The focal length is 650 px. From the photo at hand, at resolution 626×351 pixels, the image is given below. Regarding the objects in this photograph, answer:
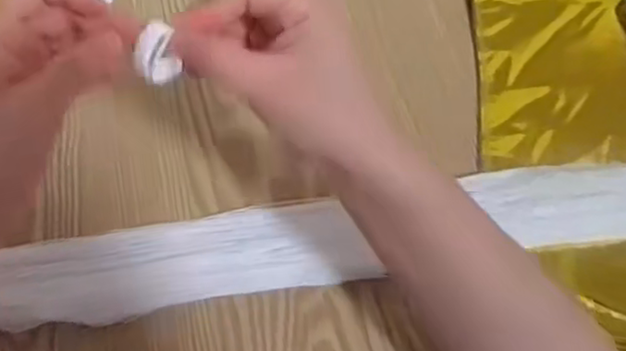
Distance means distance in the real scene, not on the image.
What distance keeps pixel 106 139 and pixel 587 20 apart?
394mm

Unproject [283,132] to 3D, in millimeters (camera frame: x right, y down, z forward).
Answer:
(-14, -19, 290)

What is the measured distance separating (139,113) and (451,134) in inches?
9.22

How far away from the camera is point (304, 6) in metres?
0.278

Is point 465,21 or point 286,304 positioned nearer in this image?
point 286,304

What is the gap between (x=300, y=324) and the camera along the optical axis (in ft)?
1.502

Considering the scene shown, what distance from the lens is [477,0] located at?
0.574 m

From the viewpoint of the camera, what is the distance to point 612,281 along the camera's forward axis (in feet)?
1.682

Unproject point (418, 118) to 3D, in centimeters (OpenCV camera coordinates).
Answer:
(7.5, -4.5, 53.3)

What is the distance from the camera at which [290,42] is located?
28.1cm

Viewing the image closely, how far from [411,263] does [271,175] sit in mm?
167

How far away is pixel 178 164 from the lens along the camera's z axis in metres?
0.474

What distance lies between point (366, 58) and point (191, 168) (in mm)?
173

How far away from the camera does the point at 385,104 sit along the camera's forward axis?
536 mm

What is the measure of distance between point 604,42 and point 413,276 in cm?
32.7

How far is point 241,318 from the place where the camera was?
45.0cm

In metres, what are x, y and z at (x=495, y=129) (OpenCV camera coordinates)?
(0.128, -0.037, 0.536)

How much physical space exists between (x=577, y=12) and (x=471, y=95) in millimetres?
120

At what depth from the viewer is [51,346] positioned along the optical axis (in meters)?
0.414
